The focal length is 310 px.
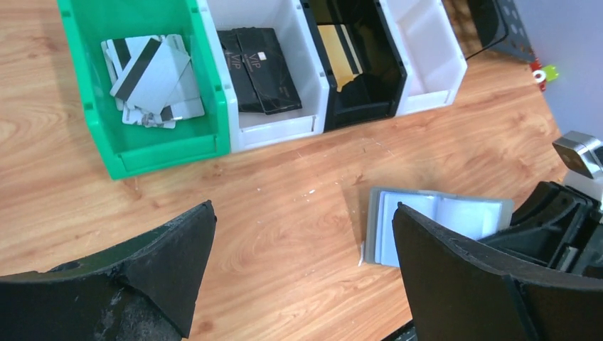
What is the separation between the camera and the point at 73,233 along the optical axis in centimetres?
30.2

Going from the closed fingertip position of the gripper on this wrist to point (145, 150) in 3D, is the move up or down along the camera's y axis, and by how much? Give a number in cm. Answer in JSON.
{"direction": "up", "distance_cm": 4.0}

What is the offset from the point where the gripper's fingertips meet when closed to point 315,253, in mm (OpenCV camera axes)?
(12, 84, 238)

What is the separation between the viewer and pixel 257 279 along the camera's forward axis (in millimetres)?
355

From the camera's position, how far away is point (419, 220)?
4.69 inches

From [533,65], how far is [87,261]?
83.6 cm

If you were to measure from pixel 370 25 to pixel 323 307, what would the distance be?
0.383 metres

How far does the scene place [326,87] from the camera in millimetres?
353

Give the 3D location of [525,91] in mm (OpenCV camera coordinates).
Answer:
(448, -167, 622)

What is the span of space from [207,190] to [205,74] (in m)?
0.129

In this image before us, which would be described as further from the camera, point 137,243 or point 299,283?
point 299,283

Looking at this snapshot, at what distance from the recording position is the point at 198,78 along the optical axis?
350 millimetres

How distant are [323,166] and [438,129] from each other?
0.738 feet

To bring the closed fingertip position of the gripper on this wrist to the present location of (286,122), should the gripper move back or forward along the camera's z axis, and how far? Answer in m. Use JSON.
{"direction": "forward", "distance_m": 0.209}

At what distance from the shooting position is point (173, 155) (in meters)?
0.316

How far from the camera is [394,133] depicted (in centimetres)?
47.4

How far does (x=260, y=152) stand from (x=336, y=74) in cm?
16.4

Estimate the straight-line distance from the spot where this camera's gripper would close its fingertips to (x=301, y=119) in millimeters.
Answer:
231

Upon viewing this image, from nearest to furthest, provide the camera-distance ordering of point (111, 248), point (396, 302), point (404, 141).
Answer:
point (111, 248) < point (396, 302) < point (404, 141)

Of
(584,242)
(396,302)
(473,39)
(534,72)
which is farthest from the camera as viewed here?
(534,72)

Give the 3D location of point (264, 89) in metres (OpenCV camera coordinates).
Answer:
(-0.053, -0.105, 0.386)

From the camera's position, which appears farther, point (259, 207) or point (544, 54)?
point (544, 54)

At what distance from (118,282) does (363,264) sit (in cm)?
37.0

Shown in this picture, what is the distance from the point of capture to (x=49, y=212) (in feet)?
0.979

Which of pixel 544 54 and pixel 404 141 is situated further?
pixel 544 54

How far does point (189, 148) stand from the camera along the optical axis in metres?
0.319

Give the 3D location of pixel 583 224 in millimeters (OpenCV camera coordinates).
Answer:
(275, 51, 302)
